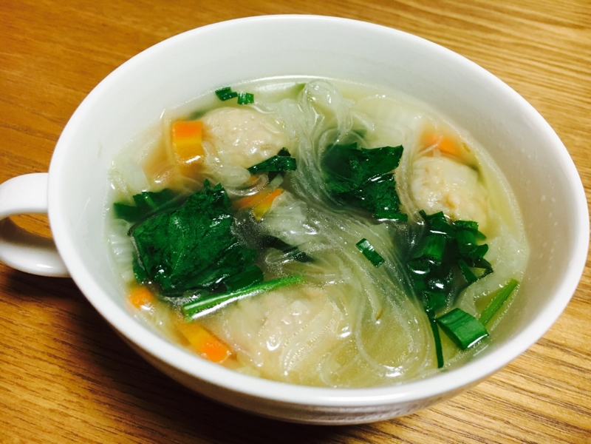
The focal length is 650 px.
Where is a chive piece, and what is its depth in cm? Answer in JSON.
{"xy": [234, 297], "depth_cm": 14.5}
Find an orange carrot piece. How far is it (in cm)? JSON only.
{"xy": [205, 342], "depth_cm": 14.0}
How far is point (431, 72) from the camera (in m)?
0.173
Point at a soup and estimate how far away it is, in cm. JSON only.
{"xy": [316, 232], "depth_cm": 16.2}
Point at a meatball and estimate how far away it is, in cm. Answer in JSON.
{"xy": [449, 189], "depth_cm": 16.5}
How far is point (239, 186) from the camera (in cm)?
16.8
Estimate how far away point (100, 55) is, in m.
0.213
